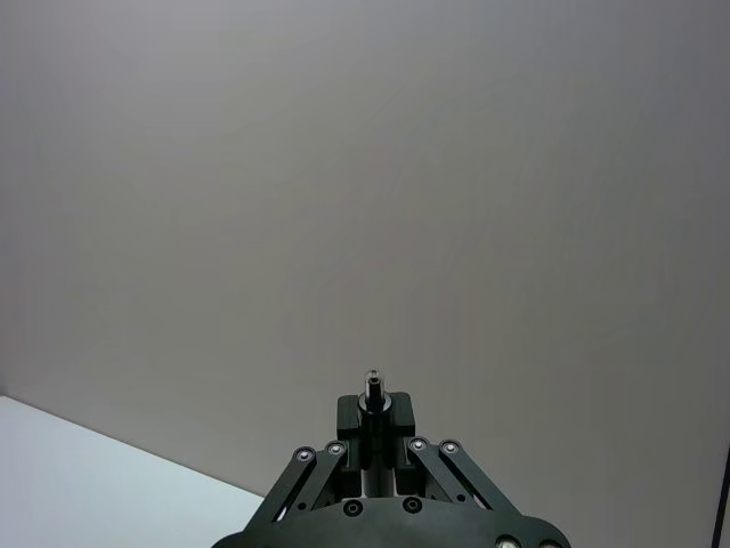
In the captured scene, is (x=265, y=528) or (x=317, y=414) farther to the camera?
(x=317, y=414)

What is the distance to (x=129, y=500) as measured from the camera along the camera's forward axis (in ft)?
1.666

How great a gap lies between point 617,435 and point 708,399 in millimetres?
65

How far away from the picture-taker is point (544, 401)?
35.5 cm

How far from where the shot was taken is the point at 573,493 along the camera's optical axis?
0.355m

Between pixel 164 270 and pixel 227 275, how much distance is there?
0.321 feet

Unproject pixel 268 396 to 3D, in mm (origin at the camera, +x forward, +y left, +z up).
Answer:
(490, 102, -134)

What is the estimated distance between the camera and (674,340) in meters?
0.307

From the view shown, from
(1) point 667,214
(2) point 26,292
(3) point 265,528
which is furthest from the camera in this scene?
(2) point 26,292

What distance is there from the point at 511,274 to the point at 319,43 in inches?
10.10

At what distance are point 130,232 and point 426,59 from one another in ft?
1.322

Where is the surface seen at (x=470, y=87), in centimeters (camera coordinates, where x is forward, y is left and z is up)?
(34.1, -8.3, 14.2)

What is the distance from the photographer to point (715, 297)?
29.2 centimetres

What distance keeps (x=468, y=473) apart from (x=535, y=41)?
307 millimetres

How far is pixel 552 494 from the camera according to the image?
1.192ft

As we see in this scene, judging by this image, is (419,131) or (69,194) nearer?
(419,131)

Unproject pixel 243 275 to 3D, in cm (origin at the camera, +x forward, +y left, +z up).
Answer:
(47.8, 12.6, -0.1)

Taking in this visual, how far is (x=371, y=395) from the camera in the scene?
0.477ft

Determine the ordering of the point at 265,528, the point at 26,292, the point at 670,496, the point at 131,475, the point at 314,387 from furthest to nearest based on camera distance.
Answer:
the point at 26,292, the point at 131,475, the point at 314,387, the point at 670,496, the point at 265,528

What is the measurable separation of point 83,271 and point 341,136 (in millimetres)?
431

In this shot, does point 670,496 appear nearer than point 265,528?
No

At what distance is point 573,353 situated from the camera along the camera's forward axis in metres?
0.339

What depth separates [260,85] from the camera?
1.400 ft
